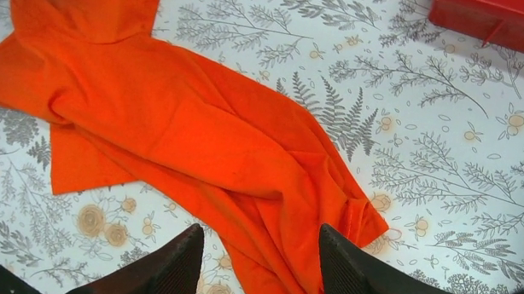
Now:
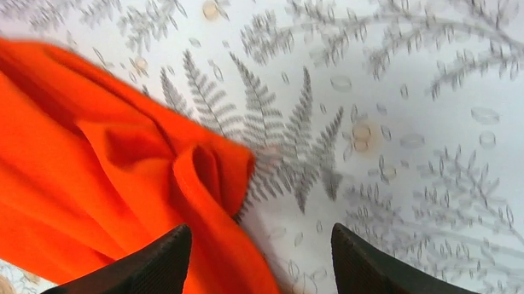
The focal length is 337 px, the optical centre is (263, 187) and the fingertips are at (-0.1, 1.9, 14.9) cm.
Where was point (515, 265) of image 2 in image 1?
[459, 193]
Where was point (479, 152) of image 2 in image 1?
[441, 135]
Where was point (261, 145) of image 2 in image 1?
[330, 123]
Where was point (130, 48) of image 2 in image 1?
[261, 65]
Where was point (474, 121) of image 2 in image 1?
[439, 120]
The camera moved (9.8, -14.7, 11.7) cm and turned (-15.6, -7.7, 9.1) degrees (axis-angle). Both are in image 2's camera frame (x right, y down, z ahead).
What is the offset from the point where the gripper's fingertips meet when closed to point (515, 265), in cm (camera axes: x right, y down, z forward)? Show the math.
Match in image 1: (459, 193)
Lens distortion: small
Corrected for the turn = (459, 193) rotated by (15.6, 7.7, -9.1) degrees = (527, 55)
Shift in y = 55 - 265 = -210 px
Pixels from centre = 55 - 187 = -132 px
Depth = (focal length · move down - pixels from centre · move ahead) / shift = (337 · (-14.7) - (-132) · 11.7) / (-210) = (-4953.9 - (-1544.4)) / (-210) = -3409.5 / (-210) = 16.2 cm
Right of the camera ≈ 12.4 cm
Down from the camera ≈ 3.8 cm
From the fingertips = (right, down, depth) - fingertips = (12.4, 3.8, 16.2) - (-0.1, 1.9, 14.9) = (12.5, 1.9, 1.3) cm
Between the fingers? no
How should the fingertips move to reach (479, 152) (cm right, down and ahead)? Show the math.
Match in image 1: (441, 135)
Lens distortion: small
Corrected for the turn = (441, 135) rotated by (15.6, 7.7, -9.1) degrees = (506, -14)
Shift in y = -14 - 152 = -166 px
Pixels from centre = -14 - 187 = -201 px
Depth = (focal length · move down - pixels from centre · move ahead) / shift = (337 · (-14.7) - (-201) · 11.7) / (-166) = (-4953.9 - (-2351.7)) / (-166) = -2602.2 / (-166) = 15.7 cm
Right of the camera ≈ 10.2 cm
Down from the camera ≈ -1.7 cm
From the fingertips = (right, down, depth) - fingertips = (10.2, -1.7, 15.7) - (-0.1, 1.9, 14.9) = (10.3, -3.6, 0.8) cm
Between the fingers? no
